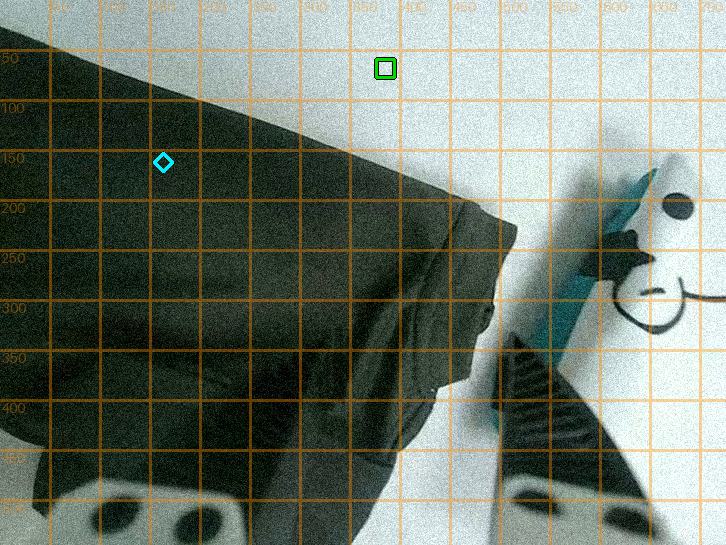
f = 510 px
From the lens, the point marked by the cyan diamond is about 197 mm away.
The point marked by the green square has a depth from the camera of 210 mm.
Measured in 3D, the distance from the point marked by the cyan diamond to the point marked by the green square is 95 mm.
